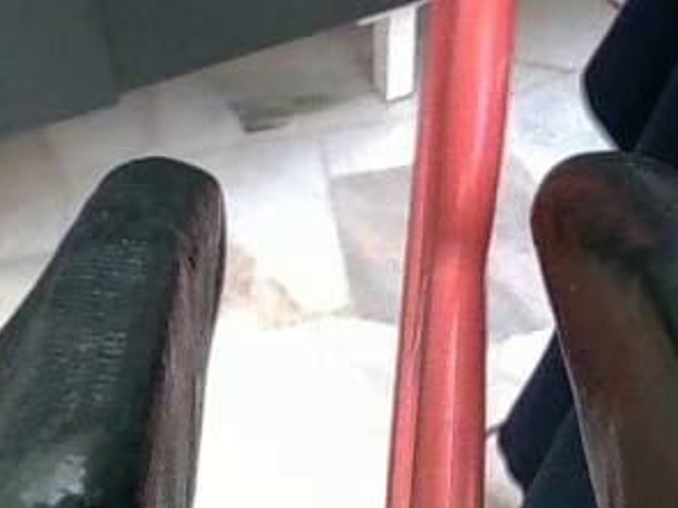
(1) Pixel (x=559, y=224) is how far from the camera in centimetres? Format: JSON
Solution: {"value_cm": 9.7}
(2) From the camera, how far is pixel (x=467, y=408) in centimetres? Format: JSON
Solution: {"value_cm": 11.1}
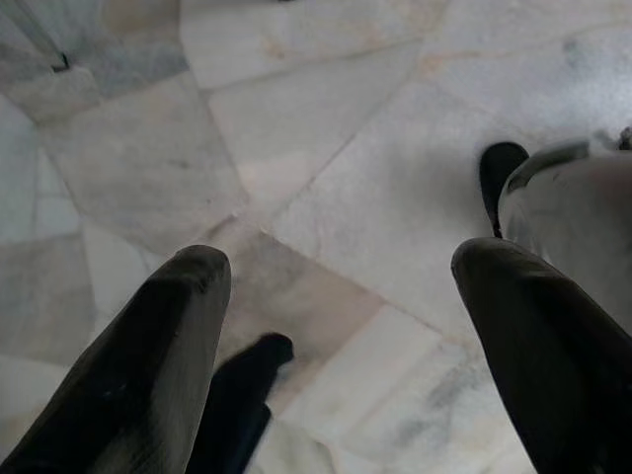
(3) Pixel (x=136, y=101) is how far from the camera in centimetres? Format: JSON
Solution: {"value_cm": 63.5}
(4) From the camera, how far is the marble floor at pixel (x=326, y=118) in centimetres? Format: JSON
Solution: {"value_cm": 59.9}
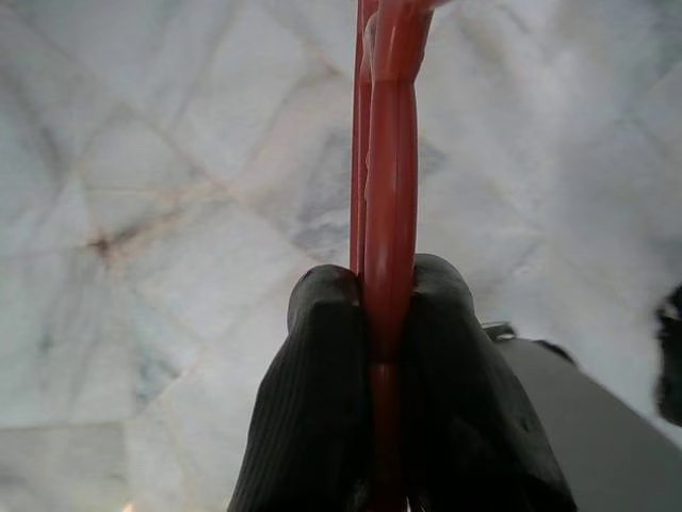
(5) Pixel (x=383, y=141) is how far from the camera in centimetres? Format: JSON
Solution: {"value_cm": 6.9}
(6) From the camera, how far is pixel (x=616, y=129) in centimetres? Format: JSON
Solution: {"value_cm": 56.6}
